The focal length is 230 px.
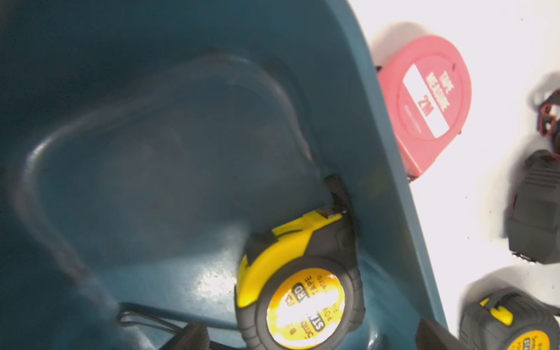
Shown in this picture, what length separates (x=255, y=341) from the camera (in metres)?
0.114

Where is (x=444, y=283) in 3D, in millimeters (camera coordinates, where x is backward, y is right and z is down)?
(-176, 140, 86)

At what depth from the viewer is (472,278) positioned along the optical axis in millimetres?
180

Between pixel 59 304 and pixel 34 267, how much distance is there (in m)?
0.020

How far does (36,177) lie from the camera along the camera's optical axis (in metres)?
0.114

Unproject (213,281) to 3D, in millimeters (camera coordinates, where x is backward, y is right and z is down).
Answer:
(-139, -41, 63)

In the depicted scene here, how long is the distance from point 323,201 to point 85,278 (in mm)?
137

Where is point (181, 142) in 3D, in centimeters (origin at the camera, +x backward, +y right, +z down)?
(-12.5, -5.1, -1.5)

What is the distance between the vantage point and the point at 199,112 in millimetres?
124

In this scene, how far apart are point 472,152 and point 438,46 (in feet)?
0.280

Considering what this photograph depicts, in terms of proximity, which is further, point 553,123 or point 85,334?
point 553,123

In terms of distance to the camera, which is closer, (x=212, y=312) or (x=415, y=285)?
(x=415, y=285)

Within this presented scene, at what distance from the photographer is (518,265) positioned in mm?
187

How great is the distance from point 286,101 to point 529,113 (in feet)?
0.645

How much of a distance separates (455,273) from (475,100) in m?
0.131

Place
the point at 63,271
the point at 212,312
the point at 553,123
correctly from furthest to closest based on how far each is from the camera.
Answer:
1. the point at 553,123
2. the point at 212,312
3. the point at 63,271

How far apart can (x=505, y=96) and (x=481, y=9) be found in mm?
61

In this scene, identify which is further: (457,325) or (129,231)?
(457,325)

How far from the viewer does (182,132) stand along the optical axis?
4.89 inches

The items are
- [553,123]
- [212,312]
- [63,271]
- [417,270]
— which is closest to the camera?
[417,270]

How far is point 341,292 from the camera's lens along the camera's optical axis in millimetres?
118

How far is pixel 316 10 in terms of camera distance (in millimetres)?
69

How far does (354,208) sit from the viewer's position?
4.96 inches
